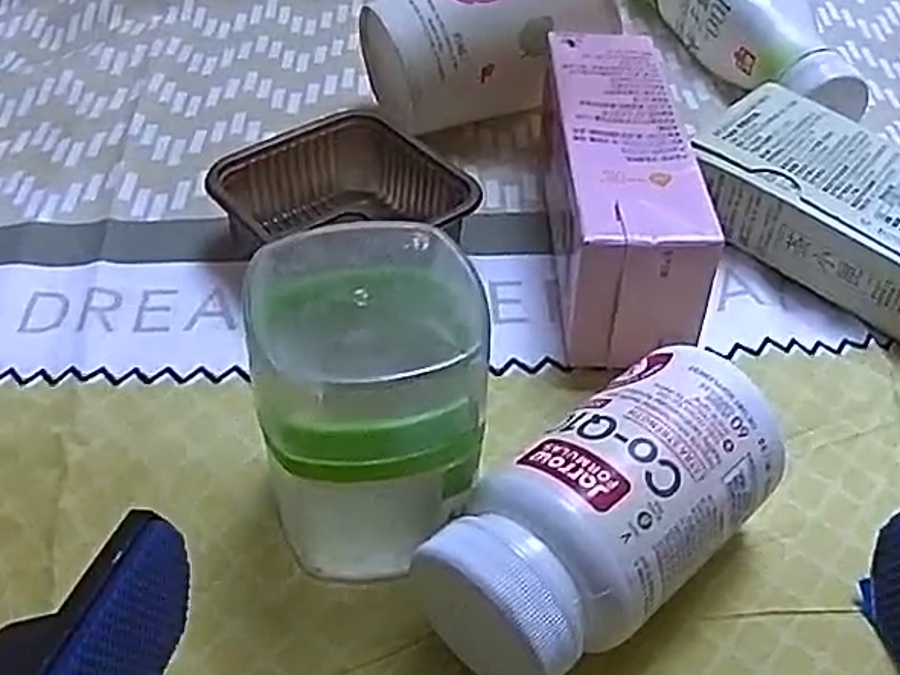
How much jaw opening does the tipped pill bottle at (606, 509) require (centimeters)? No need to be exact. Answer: 4 centimeters.
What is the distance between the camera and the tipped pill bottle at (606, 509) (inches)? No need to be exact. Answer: 7 inches.
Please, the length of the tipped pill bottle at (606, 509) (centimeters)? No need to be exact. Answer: 9 centimeters.
